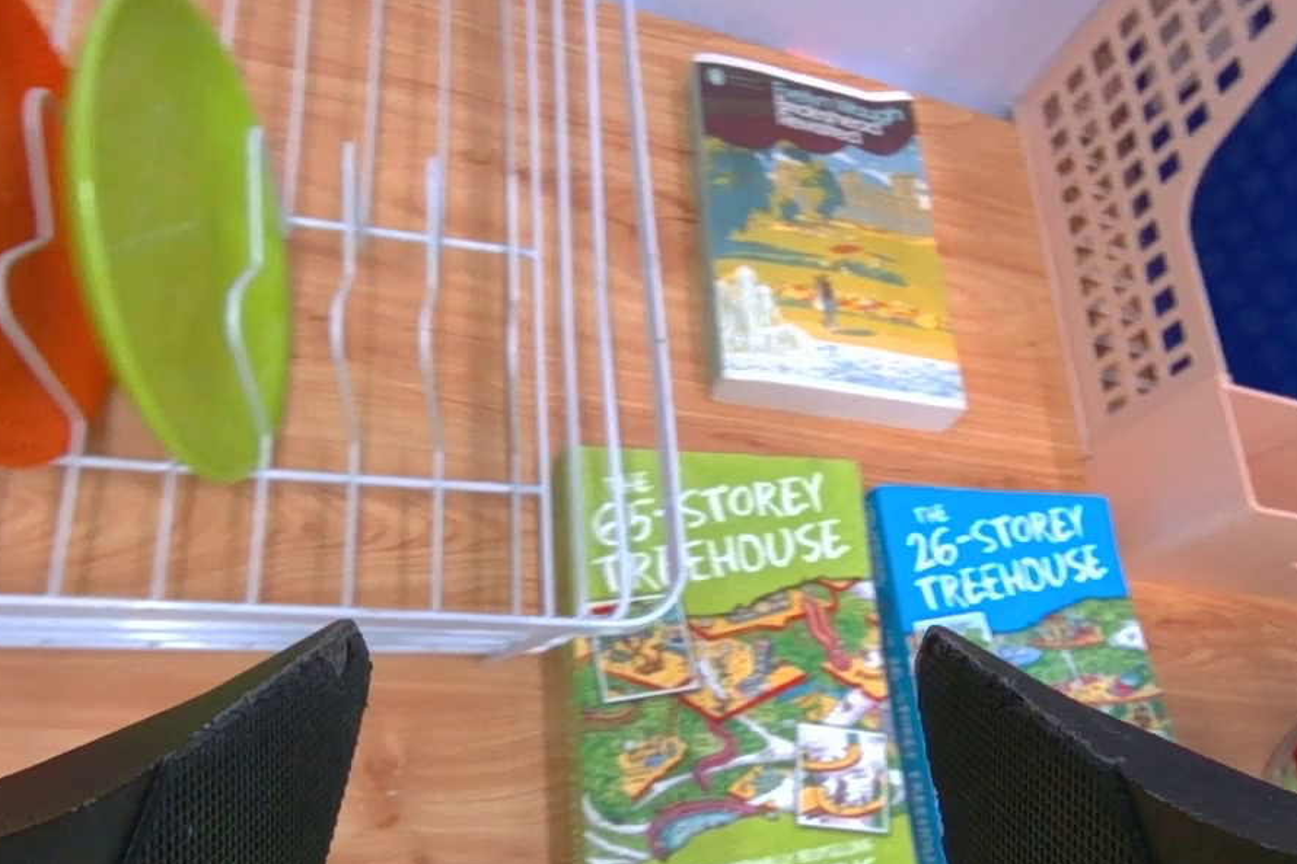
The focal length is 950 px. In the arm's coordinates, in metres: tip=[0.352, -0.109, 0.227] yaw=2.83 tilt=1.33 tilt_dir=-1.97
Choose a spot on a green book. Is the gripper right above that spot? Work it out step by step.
Green book: pixel (717, 719)
Spot straight below the gripper: (450, 830)
Error right in the image ≈ 0.092 m
Error up in the image ≈ 0.042 m
Image right, in the arm's axes = (cos(yaw), sin(yaw)) = (cos(2.83), sin(2.83)) = (-0.952, 0.307)
Image up, in the arm's axes = (-sin(yaw), cos(yaw)) = (-0.307, -0.952)
Move = error right × image right + error up × image up = 0.092 × (-0.952, 0.307) + 0.042 × (-0.307, -0.952) = (-0.100, -0.012) m
Goal = tip + move = (0.352, -0.109) + (-0.100, -0.012) = (0.252, -0.121) m
Distance to move = √((-0.100)² + (-0.012)²) = 0.101 m
Lined up (within 0.02 m)? 0.101 ≥ 0.02, so no
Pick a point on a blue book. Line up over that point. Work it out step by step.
Blue book: pixel (991, 566)
Spot straight below the gripper: (450, 830)
Error right in the image ≈ 0.230 m
Error up in the image ≈ 0.124 m
Image right, in the arm's axes = (cos(yaw), sin(yaw)) = (cos(2.83), sin(2.83)) = (-0.952, 0.307)
Image up, in the arm's axes = (-sin(yaw), cos(yaw)) = (-0.307, -0.952)
Move = error right × image right + error up × image up = 0.230 × (-0.952, 0.307) + 0.124 × (-0.307, -0.952) = (-0.257, -0.047) m
Goal = tip + move = (0.352, -0.109) + (-0.257, -0.047) = (0.095, -0.156) m
Distance to move = √((-0.257)² + (-0.047)²) = 0.261 m
Lined up before moving (within 0.02 m)? 0.261 ≥ 0.02, so no
